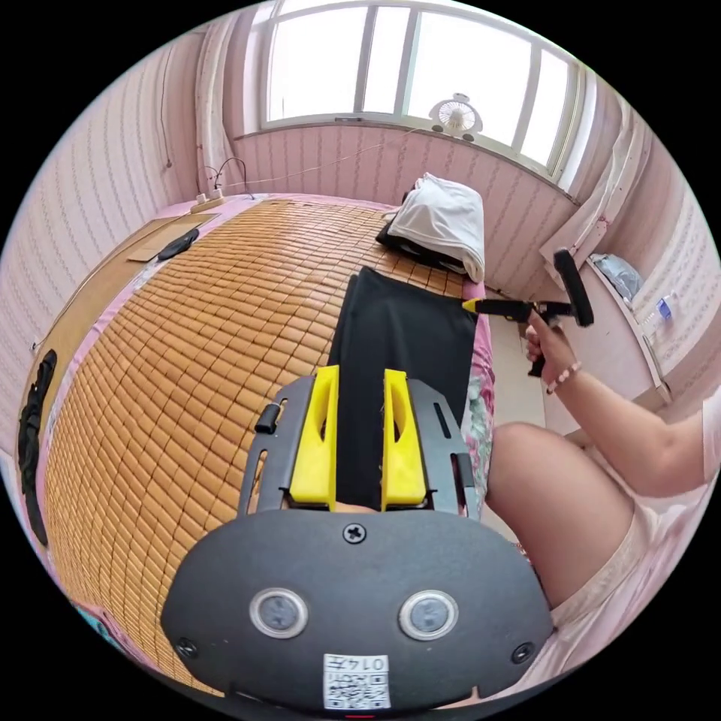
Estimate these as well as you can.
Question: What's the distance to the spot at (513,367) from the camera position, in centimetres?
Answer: 111.0

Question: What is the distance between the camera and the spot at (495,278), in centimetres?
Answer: 135.1

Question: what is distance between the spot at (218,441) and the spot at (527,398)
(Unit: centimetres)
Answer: 139.9

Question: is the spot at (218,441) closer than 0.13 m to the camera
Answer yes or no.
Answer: No

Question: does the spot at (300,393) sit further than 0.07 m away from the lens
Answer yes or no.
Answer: Yes

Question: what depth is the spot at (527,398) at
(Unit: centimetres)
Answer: 100.8

